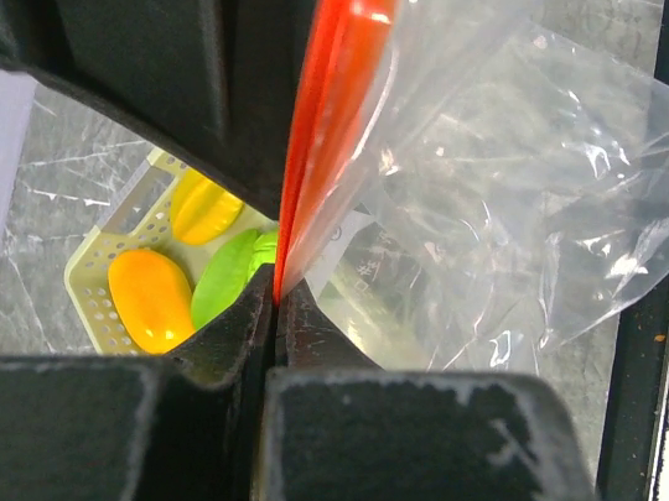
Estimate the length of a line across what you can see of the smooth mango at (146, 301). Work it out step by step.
Physical size: about 6.8 cm
Edges: (119, 315), (187, 281)
Size in pixels = sqrt((187 - 119)^2 + (315 - 281)^2) = 76 px
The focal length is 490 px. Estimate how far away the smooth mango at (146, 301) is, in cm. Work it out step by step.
Depth = focal length * physical size / size in pixels = 490 * 6.8 / 76 = 43.8 cm
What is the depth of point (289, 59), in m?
0.113
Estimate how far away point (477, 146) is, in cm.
36.5
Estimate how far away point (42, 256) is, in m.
0.601
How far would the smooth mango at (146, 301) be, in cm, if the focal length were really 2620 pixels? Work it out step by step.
Depth = focal length * physical size / size in pixels = 2620 * 6.8 / 76 = 234.4 cm
